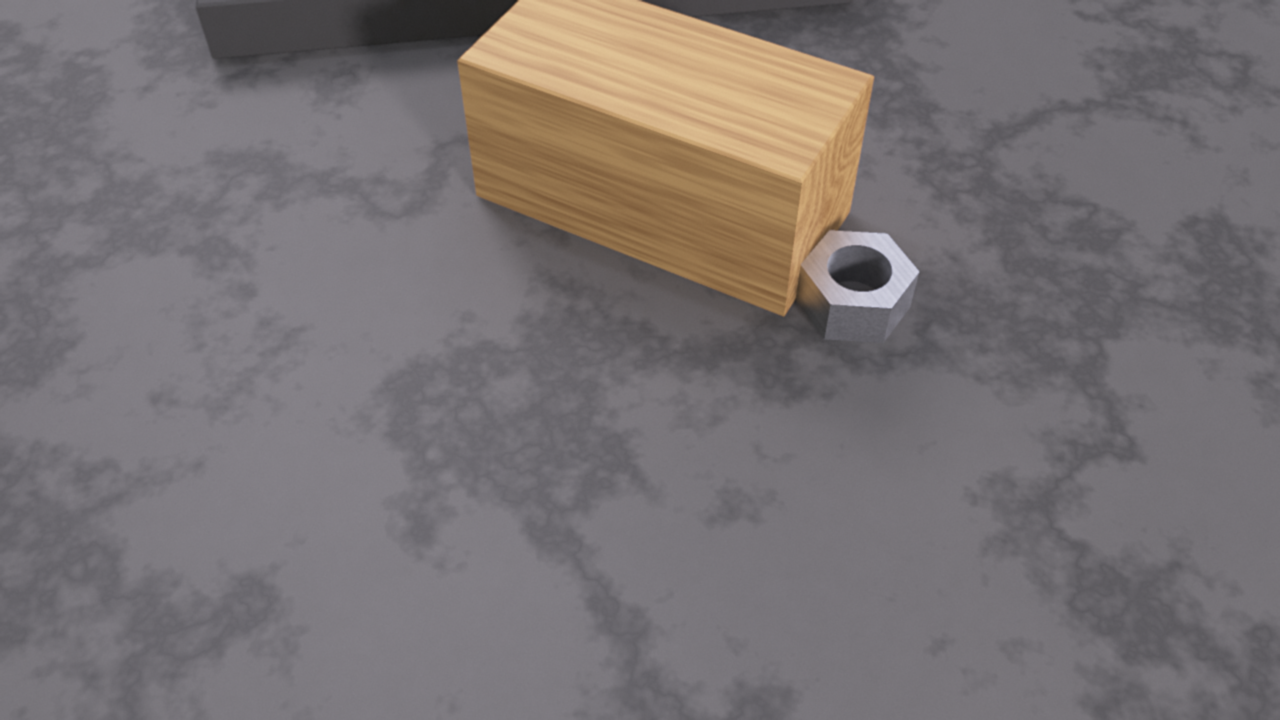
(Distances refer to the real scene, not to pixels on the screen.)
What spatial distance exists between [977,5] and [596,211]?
0.164 metres

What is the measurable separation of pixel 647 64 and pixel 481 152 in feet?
0.174

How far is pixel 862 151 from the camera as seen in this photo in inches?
14.09

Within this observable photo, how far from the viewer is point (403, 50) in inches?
15.29

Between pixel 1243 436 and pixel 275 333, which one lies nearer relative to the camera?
pixel 1243 436

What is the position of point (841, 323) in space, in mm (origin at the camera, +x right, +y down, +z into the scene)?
(50, -9, 307)

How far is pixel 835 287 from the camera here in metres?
0.305

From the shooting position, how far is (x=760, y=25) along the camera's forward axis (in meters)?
0.396

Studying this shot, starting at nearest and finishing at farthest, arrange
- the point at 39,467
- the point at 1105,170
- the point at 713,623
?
the point at 713,623
the point at 39,467
the point at 1105,170

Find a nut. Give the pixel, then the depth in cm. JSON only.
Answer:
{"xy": [865, 268], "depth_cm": 32.0}

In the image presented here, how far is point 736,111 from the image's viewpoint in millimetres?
296

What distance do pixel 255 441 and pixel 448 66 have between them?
0.480 feet

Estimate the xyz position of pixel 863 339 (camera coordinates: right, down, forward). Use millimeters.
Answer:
(56, -5, 311)

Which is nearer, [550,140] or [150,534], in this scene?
[150,534]

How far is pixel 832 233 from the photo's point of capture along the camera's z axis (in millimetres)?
317

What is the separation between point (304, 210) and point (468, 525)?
116 mm

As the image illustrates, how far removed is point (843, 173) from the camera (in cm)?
31.6

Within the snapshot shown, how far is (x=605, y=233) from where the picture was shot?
32.9 centimetres
